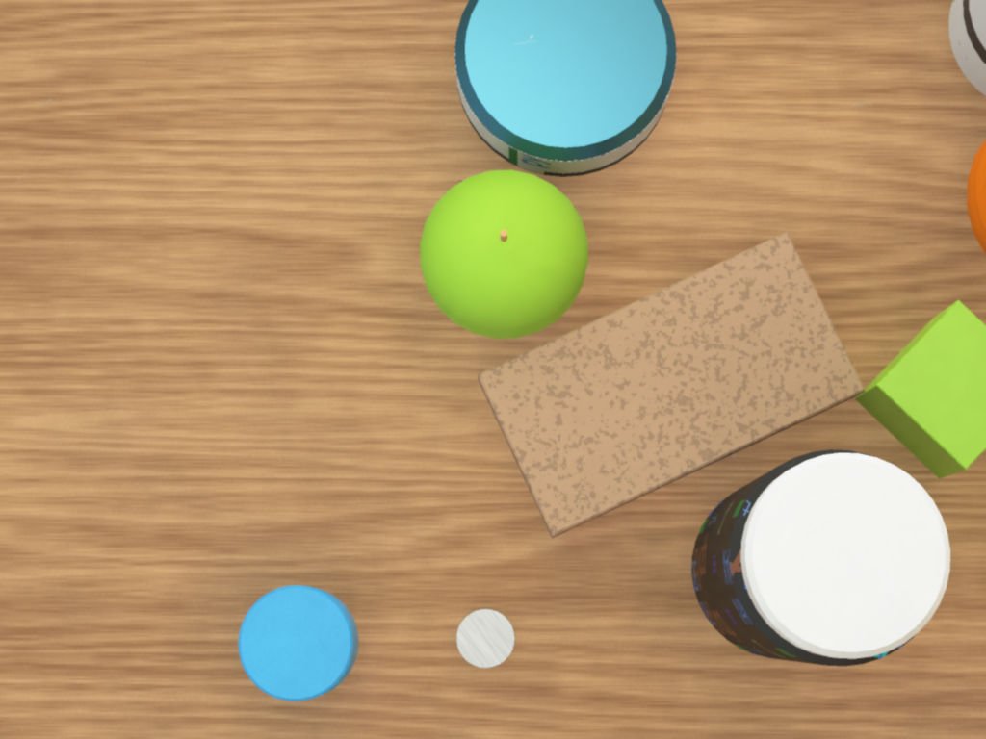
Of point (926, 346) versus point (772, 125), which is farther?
point (772, 125)

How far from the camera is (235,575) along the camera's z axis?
73.2 centimetres

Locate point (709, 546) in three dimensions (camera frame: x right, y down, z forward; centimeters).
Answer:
(7.6, 6.2, 66.6)

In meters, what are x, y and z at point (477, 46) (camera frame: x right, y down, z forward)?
(-0.006, -0.123, 0.723)

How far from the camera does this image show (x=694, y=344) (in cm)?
72.1

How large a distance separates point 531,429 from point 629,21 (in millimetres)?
160

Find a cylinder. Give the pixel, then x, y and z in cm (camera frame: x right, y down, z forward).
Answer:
(298, 643), at (-7.2, 10.1, 70.0)

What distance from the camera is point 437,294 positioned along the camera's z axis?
0.706m

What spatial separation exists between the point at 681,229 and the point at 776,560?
20.5 cm

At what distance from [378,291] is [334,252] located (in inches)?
0.92

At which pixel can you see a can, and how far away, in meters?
(564, 79), 0.721 meters

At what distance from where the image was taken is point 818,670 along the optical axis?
0.725 m

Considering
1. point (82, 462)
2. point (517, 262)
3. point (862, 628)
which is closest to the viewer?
point (862, 628)

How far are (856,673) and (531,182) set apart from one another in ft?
0.736

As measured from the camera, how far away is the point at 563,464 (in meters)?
0.716

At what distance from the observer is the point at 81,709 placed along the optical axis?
72.6cm

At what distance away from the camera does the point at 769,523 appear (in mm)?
580

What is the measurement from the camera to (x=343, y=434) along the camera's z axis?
2.425ft
